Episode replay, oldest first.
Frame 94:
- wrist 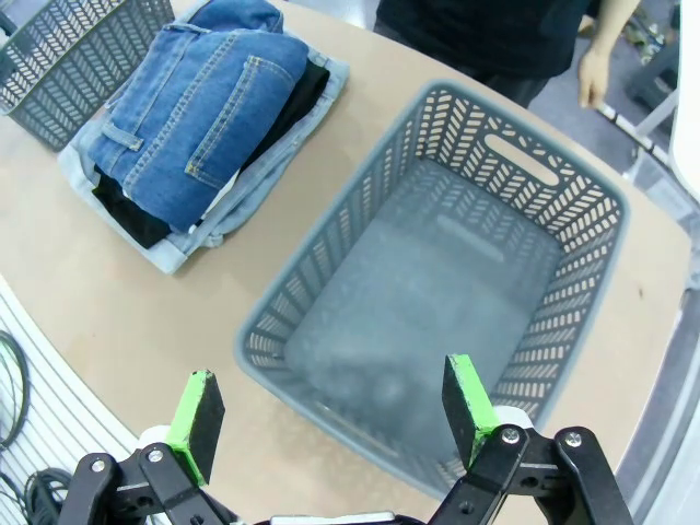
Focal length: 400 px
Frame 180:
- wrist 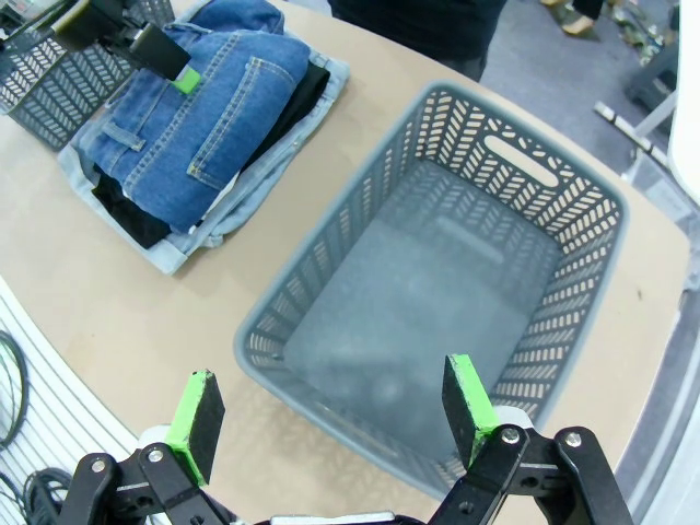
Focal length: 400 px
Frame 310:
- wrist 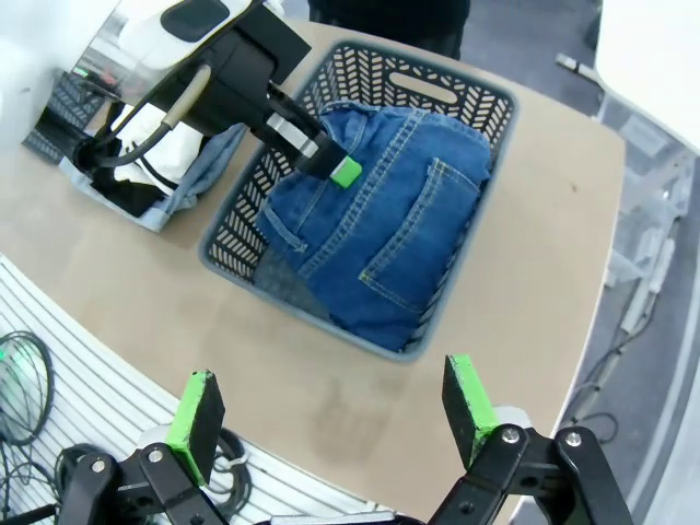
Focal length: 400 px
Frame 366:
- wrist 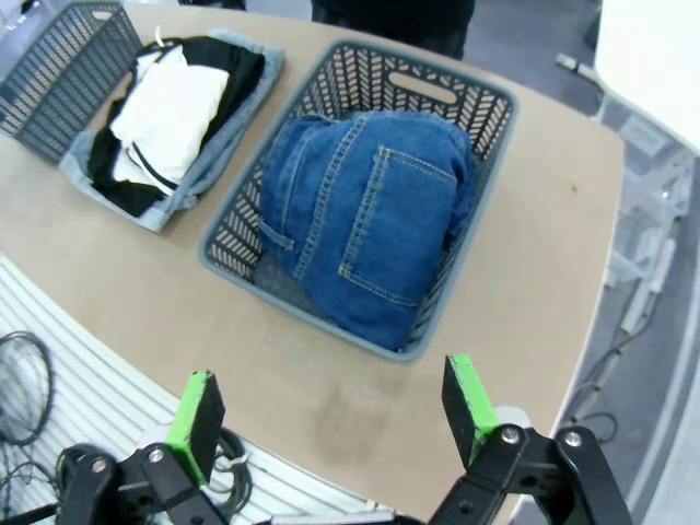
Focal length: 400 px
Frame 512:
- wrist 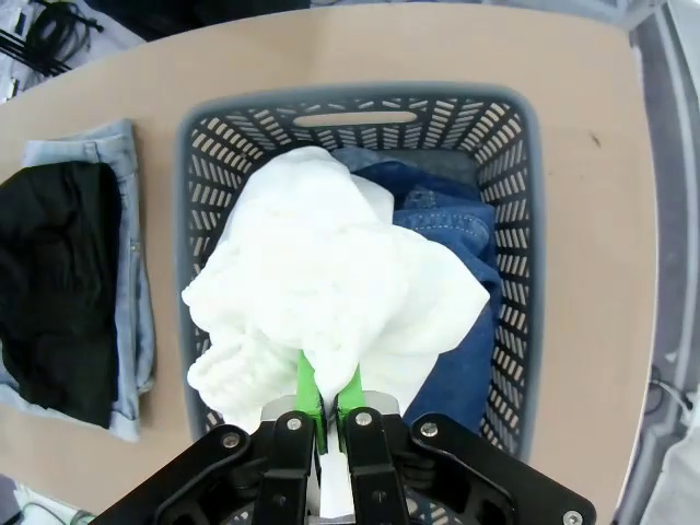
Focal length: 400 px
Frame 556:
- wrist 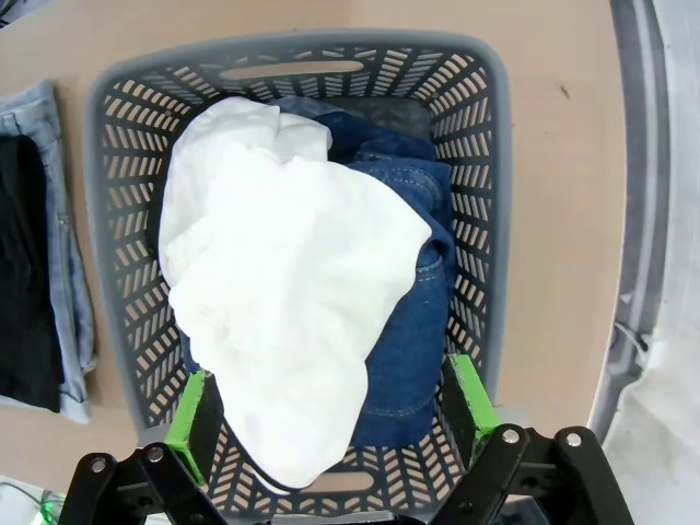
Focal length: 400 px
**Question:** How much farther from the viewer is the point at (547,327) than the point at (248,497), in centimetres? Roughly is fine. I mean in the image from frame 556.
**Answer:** 9 cm

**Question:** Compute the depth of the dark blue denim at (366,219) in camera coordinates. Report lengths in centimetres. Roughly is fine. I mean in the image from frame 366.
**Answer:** 35 cm

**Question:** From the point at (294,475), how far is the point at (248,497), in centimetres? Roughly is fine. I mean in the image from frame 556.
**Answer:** 9 cm

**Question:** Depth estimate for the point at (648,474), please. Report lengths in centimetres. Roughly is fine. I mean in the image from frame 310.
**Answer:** 108 cm

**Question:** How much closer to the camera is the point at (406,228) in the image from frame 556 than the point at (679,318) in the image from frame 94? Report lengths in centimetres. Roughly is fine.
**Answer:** 110 cm

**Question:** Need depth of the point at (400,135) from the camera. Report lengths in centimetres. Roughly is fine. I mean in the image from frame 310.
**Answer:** 34 cm

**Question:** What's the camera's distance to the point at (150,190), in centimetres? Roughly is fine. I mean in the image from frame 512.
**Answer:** 36 cm

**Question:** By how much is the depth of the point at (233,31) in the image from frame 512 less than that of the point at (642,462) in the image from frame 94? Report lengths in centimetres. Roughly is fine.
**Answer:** 79 cm

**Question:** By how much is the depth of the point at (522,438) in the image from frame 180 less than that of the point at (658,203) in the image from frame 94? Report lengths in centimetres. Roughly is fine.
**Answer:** 131 cm

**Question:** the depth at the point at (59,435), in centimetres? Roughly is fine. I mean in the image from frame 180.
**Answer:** 36 cm

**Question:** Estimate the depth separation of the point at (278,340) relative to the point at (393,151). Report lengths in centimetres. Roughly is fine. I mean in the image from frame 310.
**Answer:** 11 cm

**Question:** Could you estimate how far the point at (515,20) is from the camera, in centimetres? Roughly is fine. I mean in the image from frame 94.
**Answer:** 48 cm

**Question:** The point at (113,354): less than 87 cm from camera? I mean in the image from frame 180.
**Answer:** yes

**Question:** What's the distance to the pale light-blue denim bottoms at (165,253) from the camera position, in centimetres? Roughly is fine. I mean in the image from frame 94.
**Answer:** 38 cm

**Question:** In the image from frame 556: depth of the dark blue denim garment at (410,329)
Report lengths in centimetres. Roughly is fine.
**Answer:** 24 cm

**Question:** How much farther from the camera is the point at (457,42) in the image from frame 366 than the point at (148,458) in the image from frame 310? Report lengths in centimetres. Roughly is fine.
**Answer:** 66 cm

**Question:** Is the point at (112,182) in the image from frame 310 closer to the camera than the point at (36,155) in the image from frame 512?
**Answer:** no

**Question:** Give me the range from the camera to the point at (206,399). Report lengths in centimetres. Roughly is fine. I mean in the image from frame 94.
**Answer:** 12 cm

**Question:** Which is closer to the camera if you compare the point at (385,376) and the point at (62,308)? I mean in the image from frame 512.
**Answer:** the point at (385,376)

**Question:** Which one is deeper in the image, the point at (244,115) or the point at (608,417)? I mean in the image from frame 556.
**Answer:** the point at (608,417)

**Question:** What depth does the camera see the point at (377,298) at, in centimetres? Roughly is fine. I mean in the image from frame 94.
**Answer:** 40 cm

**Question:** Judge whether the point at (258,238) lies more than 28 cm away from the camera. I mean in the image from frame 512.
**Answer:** no

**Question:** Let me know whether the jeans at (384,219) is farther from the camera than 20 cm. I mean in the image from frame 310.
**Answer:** yes

